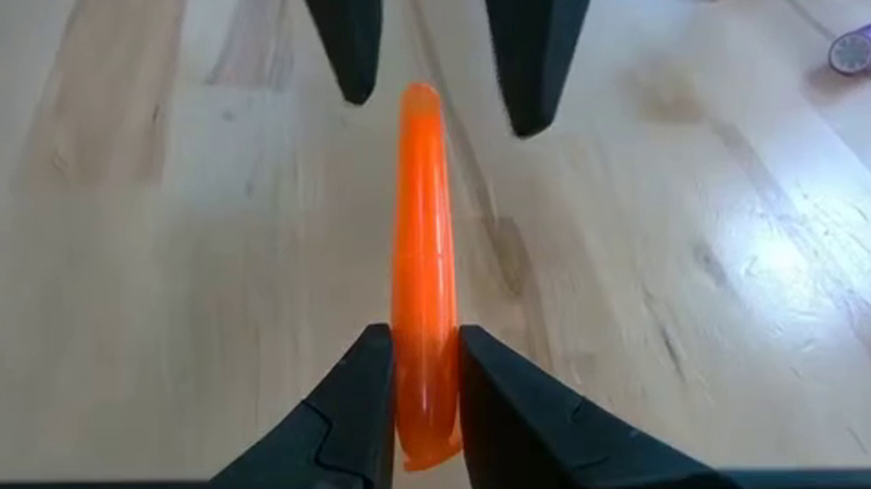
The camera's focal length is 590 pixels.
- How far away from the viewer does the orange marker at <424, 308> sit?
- around 0.112 meters
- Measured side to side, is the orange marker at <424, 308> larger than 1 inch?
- no
